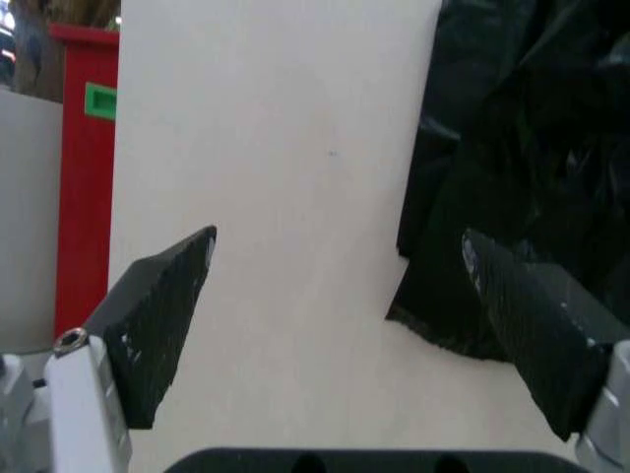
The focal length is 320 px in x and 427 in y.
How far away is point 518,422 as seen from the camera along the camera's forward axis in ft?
1.506

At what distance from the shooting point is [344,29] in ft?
1.277

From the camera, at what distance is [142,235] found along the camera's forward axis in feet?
1.370

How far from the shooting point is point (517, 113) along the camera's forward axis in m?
0.372

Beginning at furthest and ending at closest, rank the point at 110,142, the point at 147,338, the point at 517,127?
the point at 110,142, the point at 517,127, the point at 147,338

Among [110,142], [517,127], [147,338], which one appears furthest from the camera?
[110,142]

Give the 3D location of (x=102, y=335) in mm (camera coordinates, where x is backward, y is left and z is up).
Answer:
(-73, 49, -17)

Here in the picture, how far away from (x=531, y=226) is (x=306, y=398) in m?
0.334

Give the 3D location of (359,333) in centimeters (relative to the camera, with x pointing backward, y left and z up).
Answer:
(-44.0, -6.5, -9.8)

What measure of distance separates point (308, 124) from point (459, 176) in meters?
0.191

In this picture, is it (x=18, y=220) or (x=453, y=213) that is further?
(x=18, y=220)

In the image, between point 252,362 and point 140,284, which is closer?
point 140,284

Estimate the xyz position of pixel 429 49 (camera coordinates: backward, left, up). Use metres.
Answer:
(-0.395, -0.145, 0.177)

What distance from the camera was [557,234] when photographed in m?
0.384

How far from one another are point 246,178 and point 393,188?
19.1 cm

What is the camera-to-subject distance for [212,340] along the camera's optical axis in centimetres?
43.7

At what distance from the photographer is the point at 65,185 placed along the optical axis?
1.849ft

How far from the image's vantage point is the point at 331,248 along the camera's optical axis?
42.6 cm

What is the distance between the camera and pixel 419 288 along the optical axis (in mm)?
415

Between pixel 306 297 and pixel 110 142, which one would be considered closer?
pixel 306 297

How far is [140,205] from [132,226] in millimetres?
24

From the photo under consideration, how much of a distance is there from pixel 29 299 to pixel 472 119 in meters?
0.842

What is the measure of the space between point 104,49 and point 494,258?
0.648 meters
